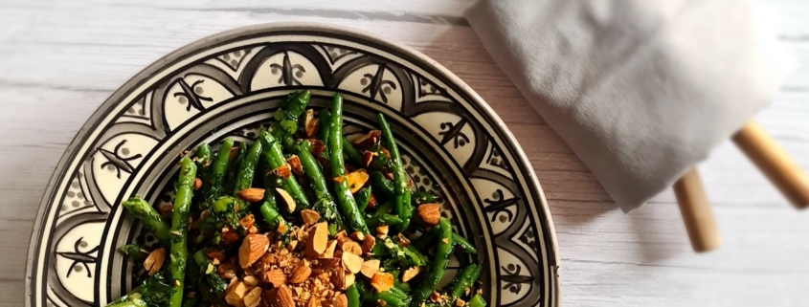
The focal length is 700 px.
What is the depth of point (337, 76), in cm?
38.9
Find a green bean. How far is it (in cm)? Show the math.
Location: (341, 168)
Endpoints: (334, 95), (355, 230)
Apparent size = √((355 − 334)² + (230 − 95)²) = 137 px
Actual size ≈ 7.6 cm
Distance = focal length × actual size / apparent size = 700 × 7.6 / 137 = 38.8 cm
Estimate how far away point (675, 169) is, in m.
0.412
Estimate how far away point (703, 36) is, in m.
0.408
